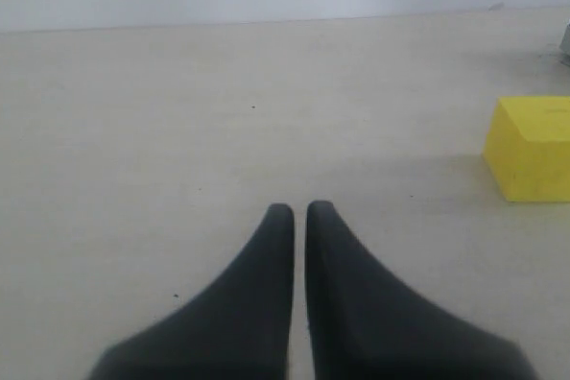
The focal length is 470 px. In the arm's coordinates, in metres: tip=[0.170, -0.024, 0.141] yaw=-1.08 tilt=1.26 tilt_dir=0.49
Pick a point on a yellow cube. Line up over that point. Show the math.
Yellow cube: pixel (546, 149)
Spot straight below the gripper: below the image
Gap right in the image: about 0.178 m
Gap up in the image: about 0.188 m
Image right, in the arm's axes = (cos(yaw), sin(yaw)) = (cos(-1.08), sin(-1.08)) = (0.471, -0.882)
Image up, in the arm's axes = (-sin(yaw), cos(yaw)) = (0.882, 0.471)
Move = gap right * image right + gap up * image up = 0.178 * (0.471, -0.882) + 0.188 * (0.882, 0.471) = (0.250, -0.068) m
Target = tip + move = (0.170, -0.024) + (0.250, -0.068) = (0.420, -0.092) m
Distance to move = sqrt(0.250^2 + (-0.068)^2) = 0.259 m
Lined up already (within 0.02 m)? 0.259 >= 0.02, so no
